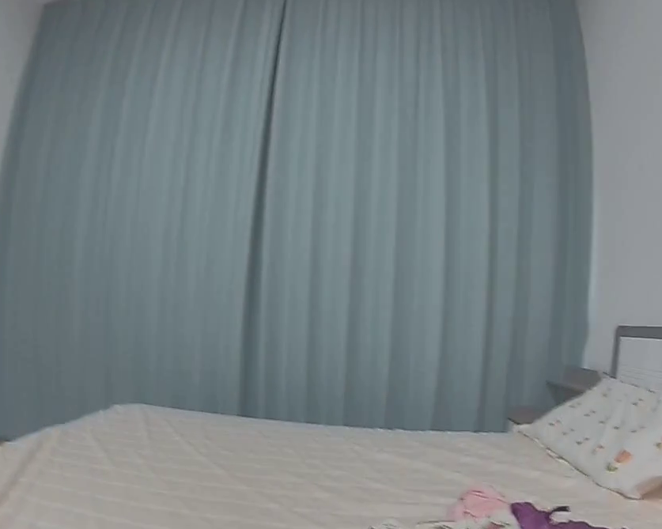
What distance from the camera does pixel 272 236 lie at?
1.930m

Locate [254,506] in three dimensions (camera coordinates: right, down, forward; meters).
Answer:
(-0.166, 0.489, 0.741)

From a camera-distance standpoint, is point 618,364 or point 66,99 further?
point 66,99

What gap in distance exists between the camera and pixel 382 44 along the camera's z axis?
203.4 centimetres

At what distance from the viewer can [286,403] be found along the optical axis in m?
1.802

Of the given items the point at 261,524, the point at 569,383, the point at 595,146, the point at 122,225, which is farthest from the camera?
the point at 122,225

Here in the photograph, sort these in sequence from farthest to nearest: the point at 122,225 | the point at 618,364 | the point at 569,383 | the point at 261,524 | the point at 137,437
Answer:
the point at 122,225, the point at 569,383, the point at 618,364, the point at 137,437, the point at 261,524

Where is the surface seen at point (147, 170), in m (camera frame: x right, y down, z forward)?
(-0.943, -0.510, 2.065)

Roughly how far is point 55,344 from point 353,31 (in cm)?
228.5

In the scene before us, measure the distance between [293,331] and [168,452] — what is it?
0.892m

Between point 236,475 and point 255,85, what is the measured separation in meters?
1.843

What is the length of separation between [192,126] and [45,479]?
1771mm

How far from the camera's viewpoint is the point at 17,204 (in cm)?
215.5

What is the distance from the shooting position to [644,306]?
4.202 feet

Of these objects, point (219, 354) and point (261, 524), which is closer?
point (261, 524)

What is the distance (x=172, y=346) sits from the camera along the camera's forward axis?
1916 mm

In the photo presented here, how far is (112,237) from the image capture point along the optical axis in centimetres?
204.1

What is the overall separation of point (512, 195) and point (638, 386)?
1.030 meters

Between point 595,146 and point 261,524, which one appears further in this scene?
point 595,146

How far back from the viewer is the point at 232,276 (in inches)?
75.68

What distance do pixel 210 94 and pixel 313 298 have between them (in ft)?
3.925

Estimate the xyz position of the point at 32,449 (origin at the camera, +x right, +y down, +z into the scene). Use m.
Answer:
(-0.832, 0.462, 0.903)

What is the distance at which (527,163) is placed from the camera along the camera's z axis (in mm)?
1863
